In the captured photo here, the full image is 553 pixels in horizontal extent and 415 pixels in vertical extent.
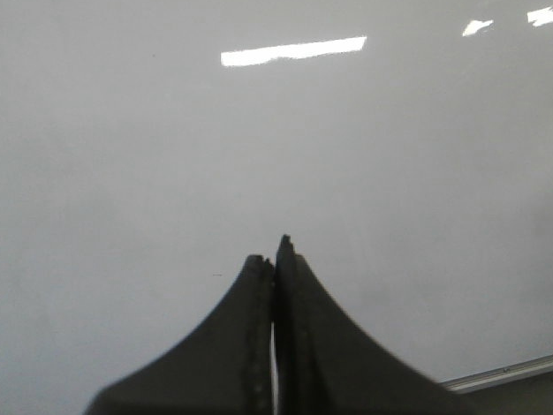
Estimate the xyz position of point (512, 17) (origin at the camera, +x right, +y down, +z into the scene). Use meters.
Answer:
(0.196, -0.158, 0.355)

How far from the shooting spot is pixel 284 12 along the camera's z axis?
32.6 cm

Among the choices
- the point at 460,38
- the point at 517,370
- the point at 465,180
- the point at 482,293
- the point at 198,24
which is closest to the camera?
the point at 198,24

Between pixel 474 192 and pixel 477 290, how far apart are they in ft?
0.316

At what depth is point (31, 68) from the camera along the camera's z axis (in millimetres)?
307

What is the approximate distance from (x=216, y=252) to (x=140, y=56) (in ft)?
0.540

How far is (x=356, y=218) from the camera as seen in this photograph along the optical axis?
37.8cm

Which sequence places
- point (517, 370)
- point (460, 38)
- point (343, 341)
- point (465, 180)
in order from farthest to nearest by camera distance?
1. point (517, 370)
2. point (465, 180)
3. point (460, 38)
4. point (343, 341)

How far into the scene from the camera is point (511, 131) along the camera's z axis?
380mm

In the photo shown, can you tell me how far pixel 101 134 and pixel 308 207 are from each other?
0.570ft

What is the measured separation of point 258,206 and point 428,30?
199 mm

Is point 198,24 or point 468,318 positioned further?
point 468,318

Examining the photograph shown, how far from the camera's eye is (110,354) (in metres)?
0.373

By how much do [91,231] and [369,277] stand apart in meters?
0.239

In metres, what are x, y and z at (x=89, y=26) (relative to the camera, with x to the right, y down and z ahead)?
(-0.133, -0.129, 0.306)

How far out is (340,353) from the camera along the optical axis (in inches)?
2.88

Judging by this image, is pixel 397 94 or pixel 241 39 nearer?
pixel 241 39

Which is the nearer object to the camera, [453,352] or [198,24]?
[198,24]

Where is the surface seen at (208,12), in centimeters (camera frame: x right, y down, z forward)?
(-5.0, -14.5, 31.7)

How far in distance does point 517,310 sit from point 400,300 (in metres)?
0.123

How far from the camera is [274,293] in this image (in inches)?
4.66

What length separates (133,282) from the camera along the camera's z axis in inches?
14.12

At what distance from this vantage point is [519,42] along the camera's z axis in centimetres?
36.1
